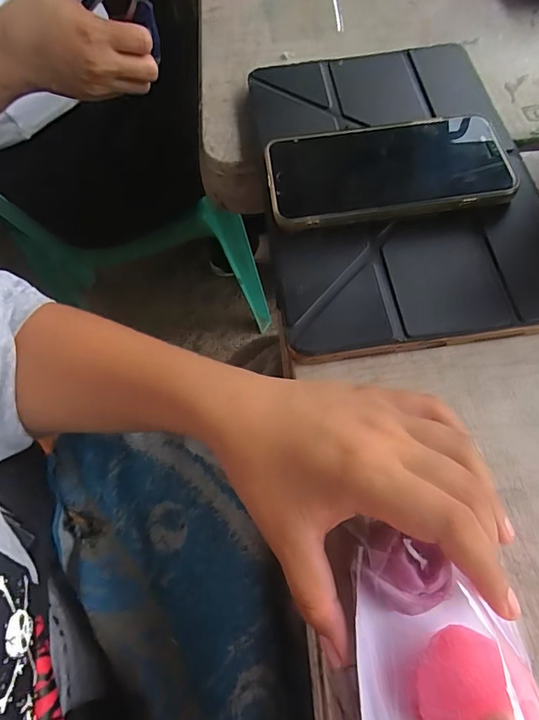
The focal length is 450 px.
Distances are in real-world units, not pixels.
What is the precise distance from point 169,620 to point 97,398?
0.161 m

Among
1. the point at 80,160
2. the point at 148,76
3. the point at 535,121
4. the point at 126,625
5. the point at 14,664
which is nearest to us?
the point at 14,664

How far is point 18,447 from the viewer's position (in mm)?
317

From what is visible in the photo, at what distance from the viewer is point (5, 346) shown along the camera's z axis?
268mm

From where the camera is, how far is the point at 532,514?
0.212m

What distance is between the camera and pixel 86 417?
11.09 inches

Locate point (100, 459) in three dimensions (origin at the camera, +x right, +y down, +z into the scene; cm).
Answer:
(-12.2, 7.2, 33.1)

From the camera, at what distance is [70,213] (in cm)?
81.1

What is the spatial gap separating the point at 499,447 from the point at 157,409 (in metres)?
0.184

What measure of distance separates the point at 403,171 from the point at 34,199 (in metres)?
0.699

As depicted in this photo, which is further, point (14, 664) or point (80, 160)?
point (80, 160)

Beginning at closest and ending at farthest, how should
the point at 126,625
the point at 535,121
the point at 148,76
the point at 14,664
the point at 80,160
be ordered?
the point at 14,664 < the point at 126,625 < the point at 535,121 < the point at 148,76 < the point at 80,160

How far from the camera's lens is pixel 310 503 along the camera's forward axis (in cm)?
18.8

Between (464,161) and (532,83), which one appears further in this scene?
(532,83)

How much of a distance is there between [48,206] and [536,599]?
860 mm

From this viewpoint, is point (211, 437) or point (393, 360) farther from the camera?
point (393, 360)

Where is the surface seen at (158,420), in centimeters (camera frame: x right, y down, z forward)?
(-6.0, 3.4, 25.0)

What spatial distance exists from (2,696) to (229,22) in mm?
543

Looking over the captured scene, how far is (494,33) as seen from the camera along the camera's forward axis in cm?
40.2

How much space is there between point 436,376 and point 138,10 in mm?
397

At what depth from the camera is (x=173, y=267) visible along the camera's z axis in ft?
3.807

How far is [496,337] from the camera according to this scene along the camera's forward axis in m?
0.254

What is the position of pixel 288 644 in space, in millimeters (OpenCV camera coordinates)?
(12, 173, 267)
